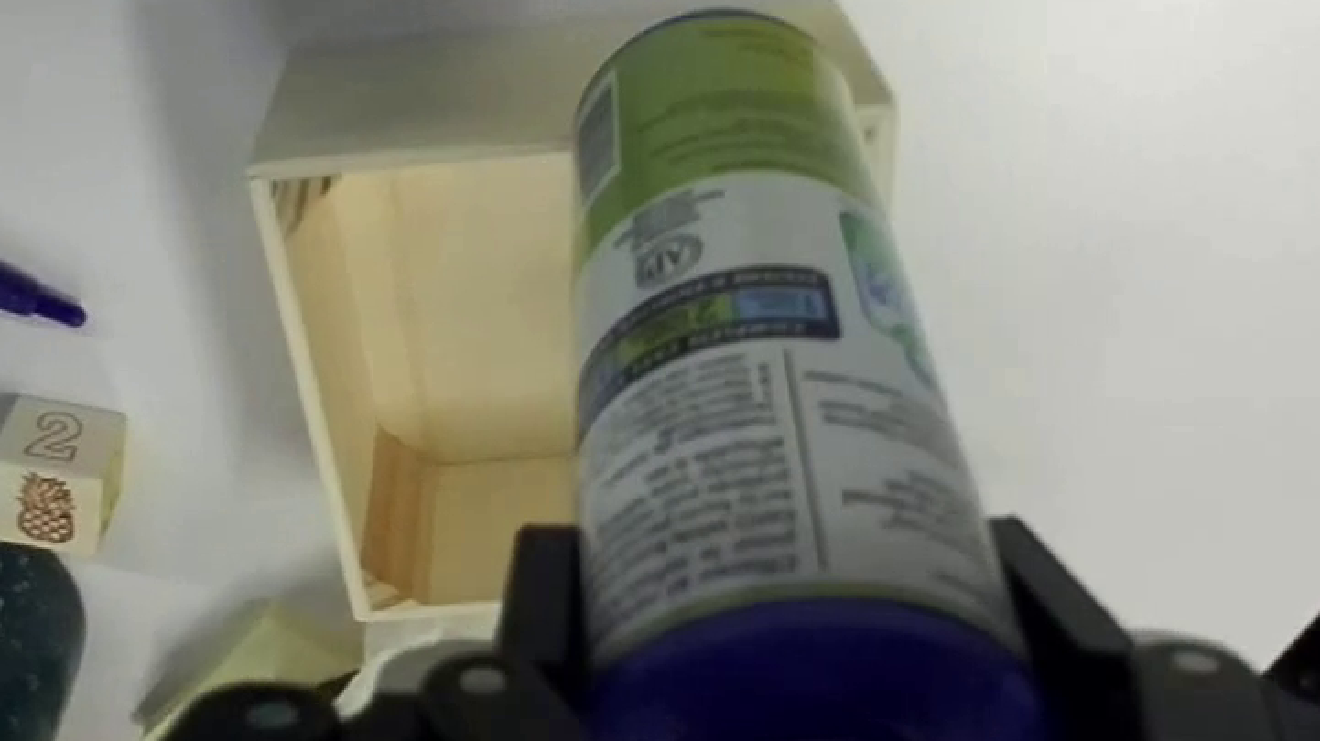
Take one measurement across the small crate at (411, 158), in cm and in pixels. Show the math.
Actual size: about 14.4 cm
Edge pixels: (365, 619), (459, 40)
Size in pixels = sqrt((459 - 365)^2 + (619 - 40)^2) = 587 px
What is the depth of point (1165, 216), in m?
0.345
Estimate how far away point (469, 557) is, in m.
0.355
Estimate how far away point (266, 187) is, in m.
0.269
